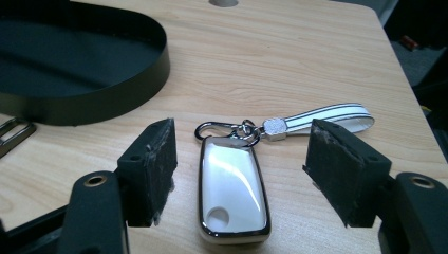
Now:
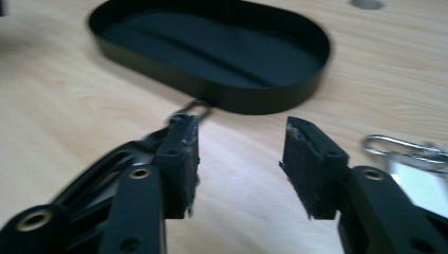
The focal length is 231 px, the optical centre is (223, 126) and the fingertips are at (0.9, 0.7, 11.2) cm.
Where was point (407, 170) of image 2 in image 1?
[223, 150]
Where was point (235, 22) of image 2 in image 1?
[84, 28]
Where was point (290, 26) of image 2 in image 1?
[139, 28]
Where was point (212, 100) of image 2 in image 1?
[35, 116]
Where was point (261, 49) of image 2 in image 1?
[110, 53]
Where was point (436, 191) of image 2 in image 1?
[246, 164]
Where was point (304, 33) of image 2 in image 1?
[152, 32]
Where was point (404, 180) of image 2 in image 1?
[217, 160]
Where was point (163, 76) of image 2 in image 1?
out of view
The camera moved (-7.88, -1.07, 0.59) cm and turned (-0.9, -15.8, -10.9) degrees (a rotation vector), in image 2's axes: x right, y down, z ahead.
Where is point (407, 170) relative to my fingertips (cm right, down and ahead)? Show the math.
Same point in image 1: (223, 150)
Lens distortion: small
With the camera's turn undone = (223, 150) rotated by (0.9, 15.8, 10.9) degrees = (283, 153)
Parallax in x = 283 - 407 = -124 px
Pixels from centre = 283 - 223 = 60 px
Depth = (focal length · move right - pixels from centre · move ahead) / parallax = (231 · (-7.88) - 60 · 0.59) / (-124) = (-1820.28 - 35.4) / (-124) = -1855.68 / (-124) = 15.0 cm
Right of the camera ≈ 12.1 cm
Down from the camera ≈ 2.9 cm
From the fingertips = (right, down, depth) - fingertips = (12.1, 2.9, 15.0) - (0.9, 0.7, 11.2) = (11.2, 2.2, 3.8) cm
Would closing now pinch that exact spot? no
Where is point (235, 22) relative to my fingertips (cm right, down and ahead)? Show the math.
Same point in image 1: (84, 28)
Lens distortion: small
With the camera's turn undone = (84, 28) rotated by (0.9, 15.8, 10.9) degrees = (178, 18)
Parallax in x = 178 - 235 = -57 px
Pixels from centre = 178 - 223 = -45 px
Depth = (focal length · move right - pixels from centre · move ahead) / parallax = (231 · (-7.88) - (-45) · 0.59) / (-57) = (-1820.28 - (-26.55)) / (-57) = -1793.73 / (-57) = 31.5 cm
Right of the camera = (x - centre x) · depth / focal length = (235 - 223) · 31.5 / 231 = 1.6 cm
Down from the camera = (y - centre y) · depth / focal length = (22 - 126) · 31.5 / 231 = -14.2 cm
From the fingertips = (right, down, depth) - fingertips = (1.6, -14.2, 31.5) - (0.9, 0.7, 11.2) = (0.7, -14.9, 20.3) cm
Would closing now pinch that exact spot? no
